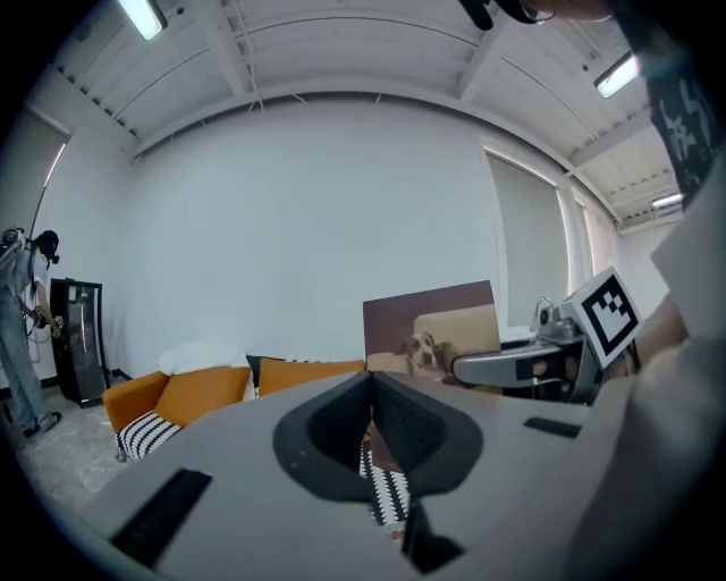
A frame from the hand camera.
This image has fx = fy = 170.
Is the spot at pixel 428,296 more in the foreground than the spot at pixel 458,170? Answer yes or no.
Yes

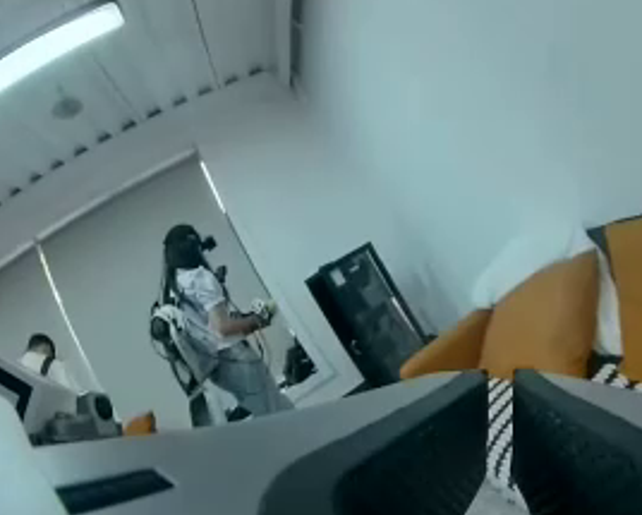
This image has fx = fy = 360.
Is the spot at pixel 238,68 more in the foreground than the spot at pixel 585,173? Answer yes or no.
No

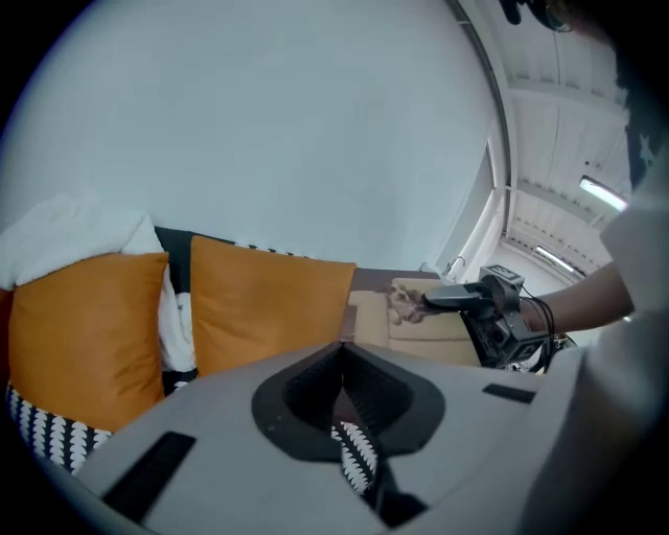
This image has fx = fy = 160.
Is the spot at pixel 241,205 more in the foreground than the spot at pixel 289,201? Answer yes or no.
Yes

